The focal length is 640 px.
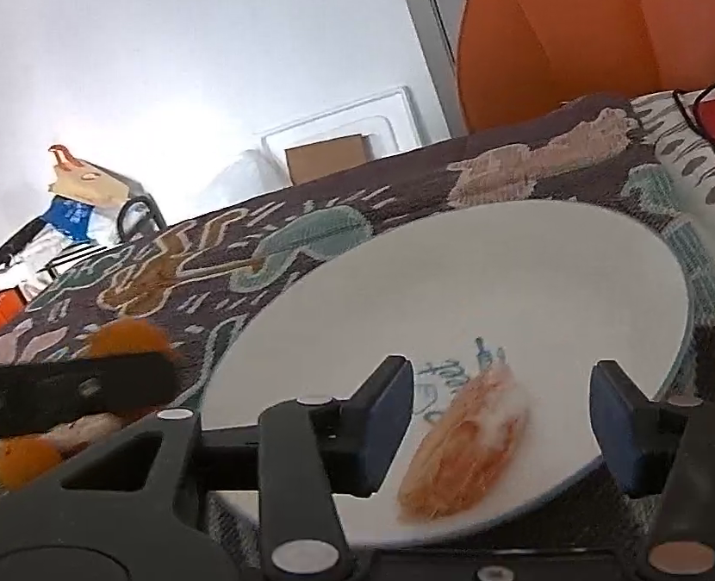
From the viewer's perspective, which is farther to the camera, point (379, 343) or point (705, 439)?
point (379, 343)

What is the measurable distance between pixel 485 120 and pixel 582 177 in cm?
33.5

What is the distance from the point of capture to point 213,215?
638 mm

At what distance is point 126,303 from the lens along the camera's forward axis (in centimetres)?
52.3

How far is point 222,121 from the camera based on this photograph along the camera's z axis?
6.198 ft

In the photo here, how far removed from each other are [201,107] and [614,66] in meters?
1.453

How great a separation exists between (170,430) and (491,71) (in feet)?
2.263

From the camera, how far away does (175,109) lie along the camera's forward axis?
190.0 centimetres

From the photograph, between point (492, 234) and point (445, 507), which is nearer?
point (445, 507)

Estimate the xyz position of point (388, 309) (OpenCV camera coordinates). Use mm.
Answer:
(15, 9, 325)

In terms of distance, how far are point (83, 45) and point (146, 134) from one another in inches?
14.50

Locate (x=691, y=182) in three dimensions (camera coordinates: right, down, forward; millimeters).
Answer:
(186, -59, 322)

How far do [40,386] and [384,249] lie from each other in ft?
0.711

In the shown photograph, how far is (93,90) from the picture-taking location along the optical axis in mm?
1924

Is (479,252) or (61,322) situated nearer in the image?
(479,252)

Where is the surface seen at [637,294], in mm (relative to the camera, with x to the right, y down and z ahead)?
(108, 3, 235)

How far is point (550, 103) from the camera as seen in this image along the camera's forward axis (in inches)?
27.79

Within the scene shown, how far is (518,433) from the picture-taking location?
22.4 centimetres

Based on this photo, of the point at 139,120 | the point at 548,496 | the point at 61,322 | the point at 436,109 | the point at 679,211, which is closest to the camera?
the point at 548,496

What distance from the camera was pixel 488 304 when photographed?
305 mm

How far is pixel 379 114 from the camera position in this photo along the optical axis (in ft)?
5.776

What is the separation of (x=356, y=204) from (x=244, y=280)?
10.2cm

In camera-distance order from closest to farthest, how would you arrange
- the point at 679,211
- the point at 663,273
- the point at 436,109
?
the point at 663,273 → the point at 679,211 → the point at 436,109
